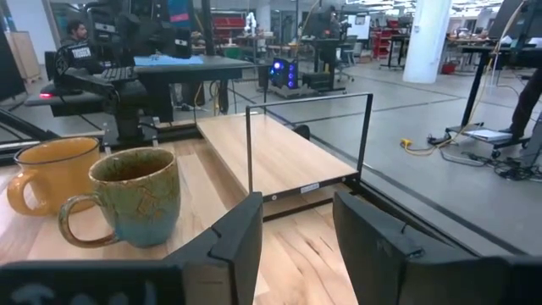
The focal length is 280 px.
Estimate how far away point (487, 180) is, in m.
2.321
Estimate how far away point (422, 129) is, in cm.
347.5
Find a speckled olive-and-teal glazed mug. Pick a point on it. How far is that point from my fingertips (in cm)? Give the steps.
Where the fingertips would meet: pixel (298, 200), depth ≈ 10.9 cm
Speckled olive-and-teal glazed mug: pixel (144, 219), depth ≈ 33.2 cm
Ahead = object depth − fingertip depth = 33.2 − 10.9 = 22.3 cm
Right of the fingertips ≈ -16.5 cm
Down from the fingertips ≈ 6.0 cm
Straight-line distance = √(ahead² + right² + down²) = √(22.3² + (-16.5)² + 6.0²) = 28.4 cm
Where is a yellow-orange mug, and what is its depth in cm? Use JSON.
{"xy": [55, 162], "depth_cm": 39.3}
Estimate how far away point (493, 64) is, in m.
2.628
